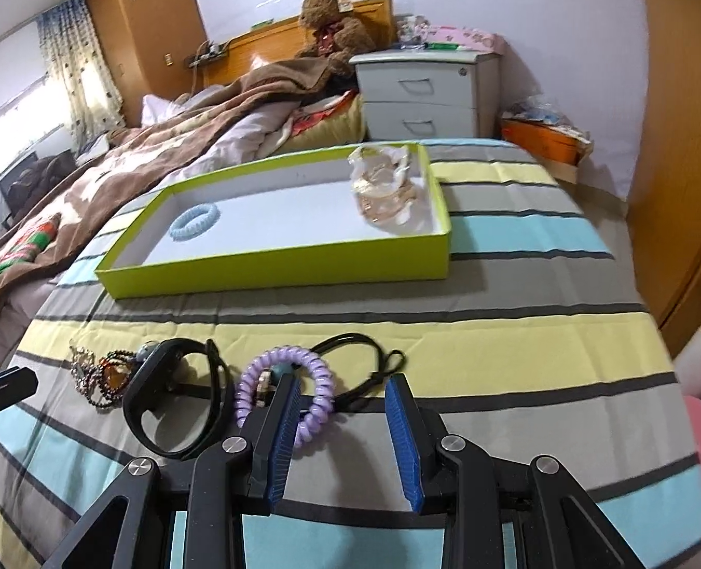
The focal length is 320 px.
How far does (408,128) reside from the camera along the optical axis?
3.057ft

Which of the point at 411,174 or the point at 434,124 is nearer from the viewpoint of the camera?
the point at 411,174

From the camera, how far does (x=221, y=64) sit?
5.228 ft

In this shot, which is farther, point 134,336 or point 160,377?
point 134,336

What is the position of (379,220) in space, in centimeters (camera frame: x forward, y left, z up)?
(23.2, -2.1, 4.7)

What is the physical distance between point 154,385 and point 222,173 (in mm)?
239

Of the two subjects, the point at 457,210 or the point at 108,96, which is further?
the point at 108,96

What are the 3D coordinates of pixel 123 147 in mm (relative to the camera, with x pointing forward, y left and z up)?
(1235, 1158, 734)

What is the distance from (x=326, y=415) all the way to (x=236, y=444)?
6.4cm

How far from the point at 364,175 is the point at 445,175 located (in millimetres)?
102

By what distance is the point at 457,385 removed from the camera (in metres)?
0.137

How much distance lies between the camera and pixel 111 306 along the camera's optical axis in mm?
223

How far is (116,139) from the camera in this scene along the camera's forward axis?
1.459 metres

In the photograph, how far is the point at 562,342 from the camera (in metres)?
0.141

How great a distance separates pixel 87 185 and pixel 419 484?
1.266 meters

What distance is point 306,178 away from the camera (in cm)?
29.9

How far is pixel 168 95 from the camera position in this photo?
160.4 cm
